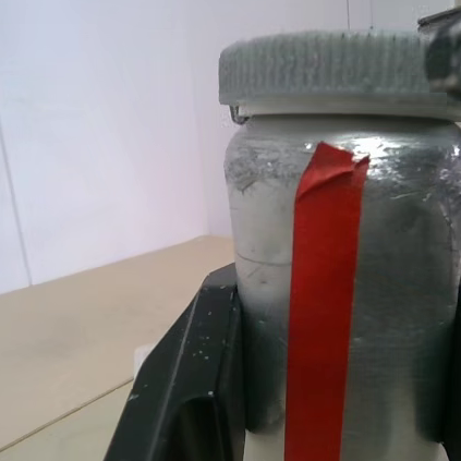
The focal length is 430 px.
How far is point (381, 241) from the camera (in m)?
0.060
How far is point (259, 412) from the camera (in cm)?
7.6
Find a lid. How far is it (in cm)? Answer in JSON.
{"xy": [305, 72], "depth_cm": 5.8}
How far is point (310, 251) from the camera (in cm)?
6.2
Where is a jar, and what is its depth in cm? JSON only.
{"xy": [347, 91], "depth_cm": 5.8}
